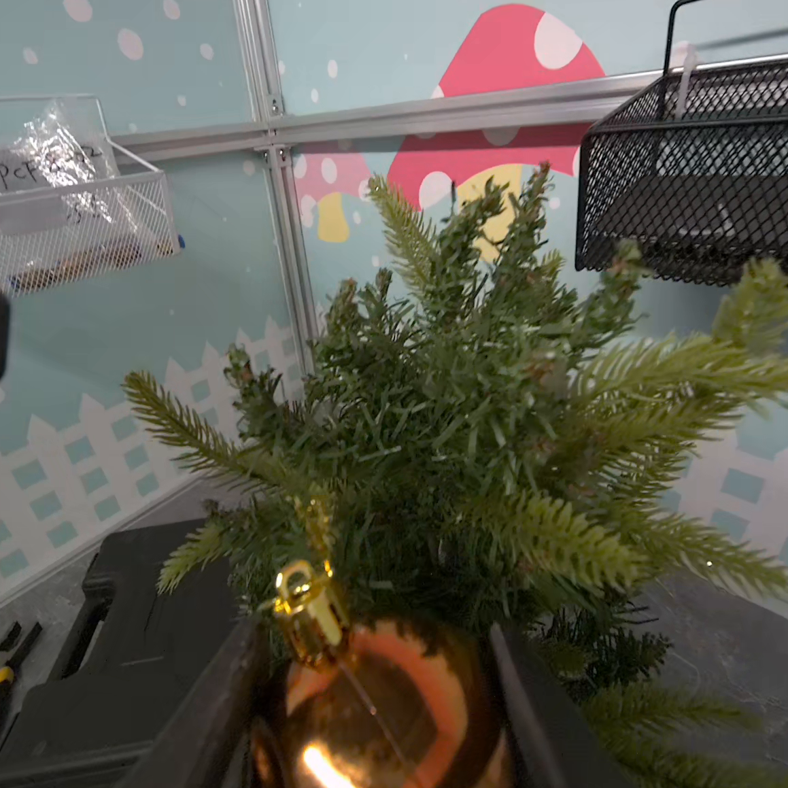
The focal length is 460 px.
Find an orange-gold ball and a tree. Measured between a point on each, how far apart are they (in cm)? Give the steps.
Orange-gold ball: pixel (381, 735), depth: about 6.5 cm
Tree: pixel (489, 434), depth: about 12.3 cm
Difference across the image: about 4.6 cm
Depth difference = 12.3 - 6.5 = 5.8 cm
Total distance = sqrt(difference across the image^2 + depth difference^2) = sqrt(4.6^2 + 5.8^2) = 7.4 cm
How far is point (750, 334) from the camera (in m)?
0.120
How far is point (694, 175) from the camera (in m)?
0.250
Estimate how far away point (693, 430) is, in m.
0.141
